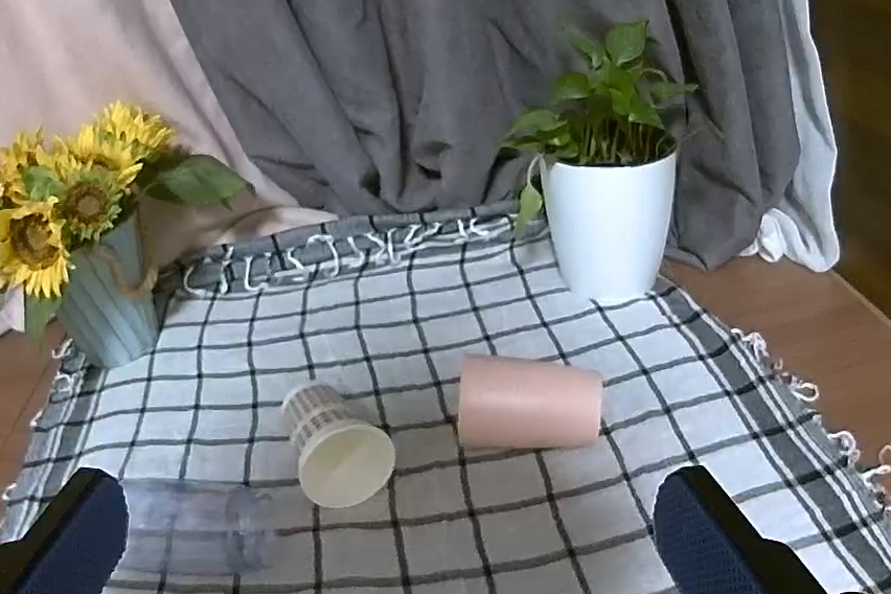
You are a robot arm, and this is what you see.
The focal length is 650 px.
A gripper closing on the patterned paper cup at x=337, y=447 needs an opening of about 3 in.
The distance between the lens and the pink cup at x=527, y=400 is 18 in.
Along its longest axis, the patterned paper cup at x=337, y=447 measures 4 in.
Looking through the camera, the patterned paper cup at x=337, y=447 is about 18 in away.
